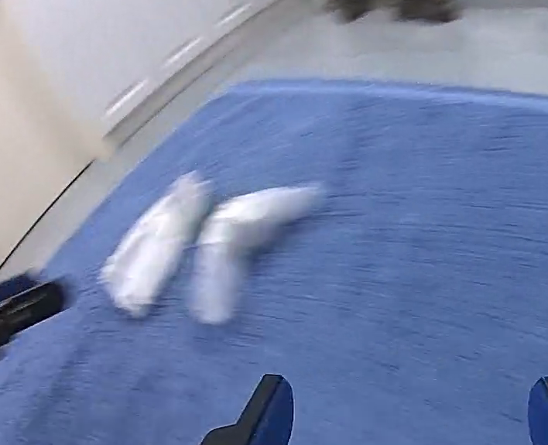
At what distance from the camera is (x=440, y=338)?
20.5 centimetres

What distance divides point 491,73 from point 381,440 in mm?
1311

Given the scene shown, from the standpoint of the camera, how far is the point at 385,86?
0.39m

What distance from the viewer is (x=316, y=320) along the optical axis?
24.9 cm

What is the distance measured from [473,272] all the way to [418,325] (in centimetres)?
4.0

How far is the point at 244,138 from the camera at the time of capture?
430 mm

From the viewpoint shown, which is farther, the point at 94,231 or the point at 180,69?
the point at 180,69

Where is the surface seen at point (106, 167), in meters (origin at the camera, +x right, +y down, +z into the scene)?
(-0.756, -0.246, 2.025)

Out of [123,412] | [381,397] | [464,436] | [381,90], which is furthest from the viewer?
[381,90]

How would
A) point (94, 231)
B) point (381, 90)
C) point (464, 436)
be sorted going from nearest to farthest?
point (464, 436), point (381, 90), point (94, 231)

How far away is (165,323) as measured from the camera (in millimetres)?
304

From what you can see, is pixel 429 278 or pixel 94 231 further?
pixel 94 231

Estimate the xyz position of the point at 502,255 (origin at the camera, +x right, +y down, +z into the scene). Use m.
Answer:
(0.114, 0.016, 0.220)

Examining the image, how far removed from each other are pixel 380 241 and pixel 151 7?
82.81 inches

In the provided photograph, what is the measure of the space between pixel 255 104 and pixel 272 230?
21.6 centimetres

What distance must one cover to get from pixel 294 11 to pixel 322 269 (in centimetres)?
254.7

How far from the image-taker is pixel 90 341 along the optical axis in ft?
1.08

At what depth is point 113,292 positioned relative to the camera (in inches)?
13.10

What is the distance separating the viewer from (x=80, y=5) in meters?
1.75

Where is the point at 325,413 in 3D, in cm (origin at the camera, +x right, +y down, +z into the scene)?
(2.1, 8.7, 20.7)

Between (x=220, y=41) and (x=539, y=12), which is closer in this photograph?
(x=539, y=12)

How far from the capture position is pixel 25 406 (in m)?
0.32

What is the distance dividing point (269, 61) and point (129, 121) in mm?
680
